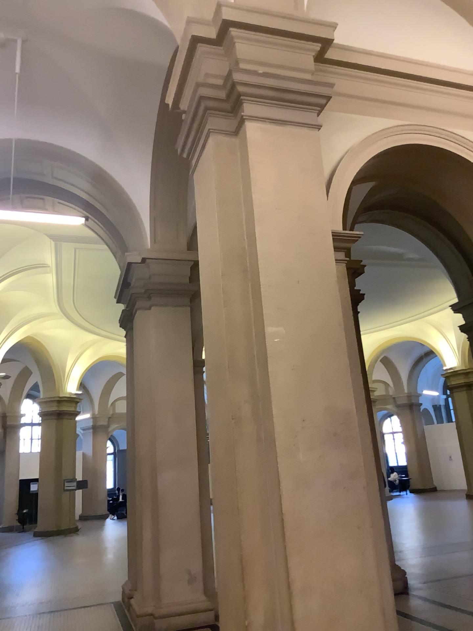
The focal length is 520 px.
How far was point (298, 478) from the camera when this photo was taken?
284cm

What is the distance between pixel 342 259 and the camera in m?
3.52

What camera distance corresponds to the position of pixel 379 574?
283 centimetres

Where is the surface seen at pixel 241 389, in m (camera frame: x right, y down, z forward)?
(0.04, 0.48, 3.11)

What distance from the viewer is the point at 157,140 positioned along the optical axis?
14.8ft

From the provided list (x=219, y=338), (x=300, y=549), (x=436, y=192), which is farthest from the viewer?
(x=436, y=192)

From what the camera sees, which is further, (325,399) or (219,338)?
(219,338)

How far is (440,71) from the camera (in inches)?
165

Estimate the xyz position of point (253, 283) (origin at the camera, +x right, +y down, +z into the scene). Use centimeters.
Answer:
(11, -16, 324)

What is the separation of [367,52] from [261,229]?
187 cm

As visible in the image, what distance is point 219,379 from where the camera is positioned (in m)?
3.37

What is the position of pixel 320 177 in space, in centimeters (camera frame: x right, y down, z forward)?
(58, -90, 357)

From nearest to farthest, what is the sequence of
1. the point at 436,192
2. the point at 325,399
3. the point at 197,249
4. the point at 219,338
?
the point at 325,399 < the point at 219,338 < the point at 197,249 < the point at 436,192

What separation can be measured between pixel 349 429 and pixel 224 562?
3.35 ft

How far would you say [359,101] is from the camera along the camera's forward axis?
4.10 m

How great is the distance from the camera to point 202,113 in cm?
371

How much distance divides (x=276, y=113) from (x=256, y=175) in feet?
1.61

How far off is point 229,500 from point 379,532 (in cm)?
85

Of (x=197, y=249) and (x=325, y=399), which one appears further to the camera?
(x=197, y=249)

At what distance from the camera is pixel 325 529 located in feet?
9.23

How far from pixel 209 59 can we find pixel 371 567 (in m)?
3.40

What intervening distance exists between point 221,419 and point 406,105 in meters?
2.91

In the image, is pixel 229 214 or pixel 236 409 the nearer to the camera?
pixel 236 409
